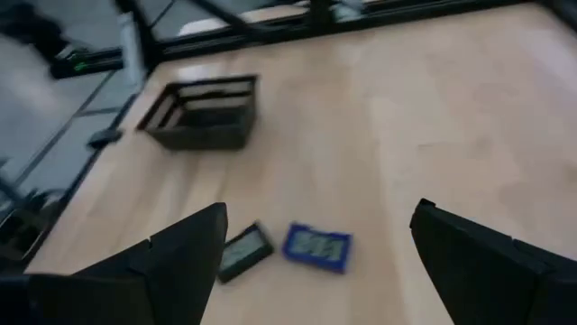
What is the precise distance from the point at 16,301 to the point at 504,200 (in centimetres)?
34.1

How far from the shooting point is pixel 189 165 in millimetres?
397

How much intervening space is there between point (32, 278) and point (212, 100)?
17.28 inches

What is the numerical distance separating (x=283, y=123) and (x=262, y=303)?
241 mm

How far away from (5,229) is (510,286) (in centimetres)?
45.8

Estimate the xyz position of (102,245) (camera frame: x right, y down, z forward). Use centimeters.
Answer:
(-22.2, 9.5, 34.1)

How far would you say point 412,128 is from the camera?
14.20 inches

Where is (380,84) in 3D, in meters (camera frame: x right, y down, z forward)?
(0.134, -0.118, 0.430)

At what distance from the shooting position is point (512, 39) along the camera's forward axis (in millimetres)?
436

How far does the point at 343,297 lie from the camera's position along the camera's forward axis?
0.827 feet

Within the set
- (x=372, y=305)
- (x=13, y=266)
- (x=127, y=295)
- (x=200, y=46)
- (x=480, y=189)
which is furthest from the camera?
(x=200, y=46)

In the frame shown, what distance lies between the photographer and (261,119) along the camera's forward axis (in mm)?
432

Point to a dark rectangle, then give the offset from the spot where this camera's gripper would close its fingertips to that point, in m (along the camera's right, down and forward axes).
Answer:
(243, 250), offset (-0.057, 0.067, 0.179)

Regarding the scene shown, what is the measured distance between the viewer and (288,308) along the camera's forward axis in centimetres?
25.5

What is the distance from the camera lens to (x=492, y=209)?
0.274 metres

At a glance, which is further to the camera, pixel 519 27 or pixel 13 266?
pixel 519 27

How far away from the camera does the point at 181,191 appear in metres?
0.370

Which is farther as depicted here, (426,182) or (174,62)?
(174,62)
